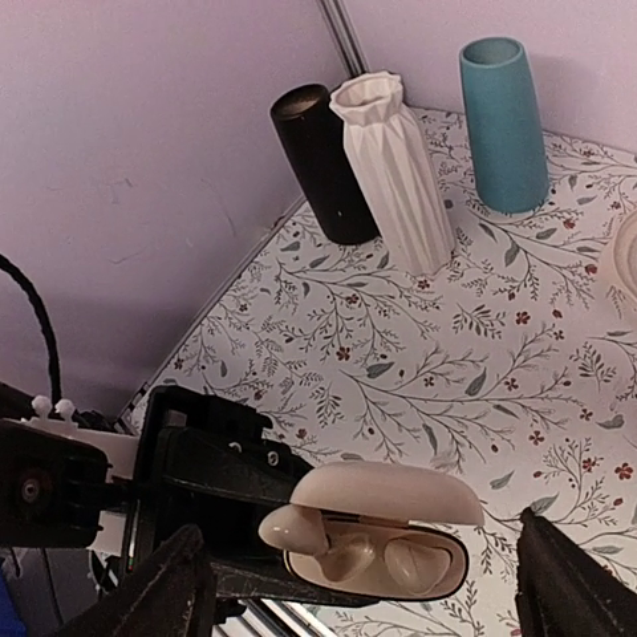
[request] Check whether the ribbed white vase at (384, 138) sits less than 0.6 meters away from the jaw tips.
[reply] yep
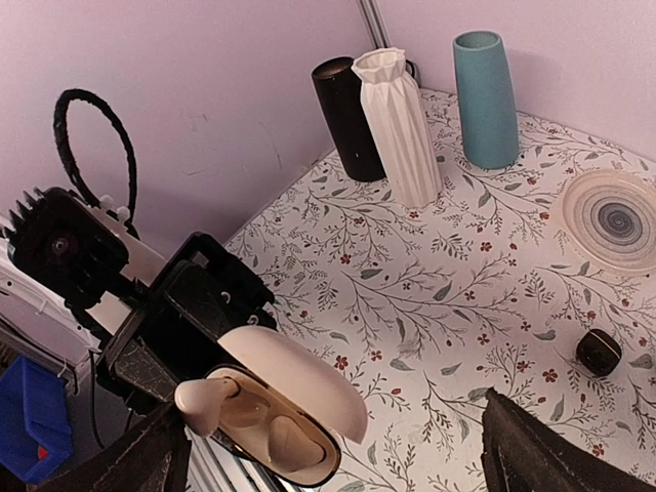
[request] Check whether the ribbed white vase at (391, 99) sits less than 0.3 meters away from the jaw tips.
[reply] nope
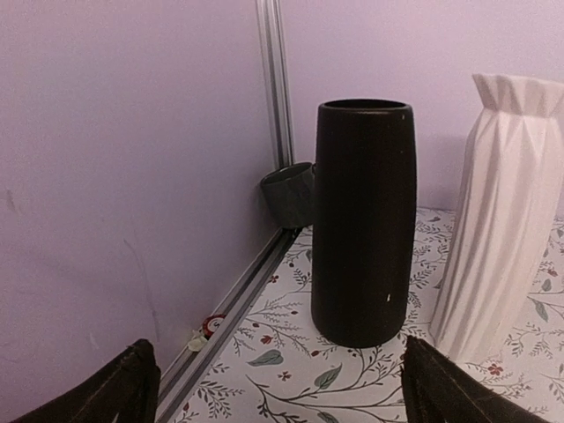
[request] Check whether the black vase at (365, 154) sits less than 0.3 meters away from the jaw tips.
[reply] yep
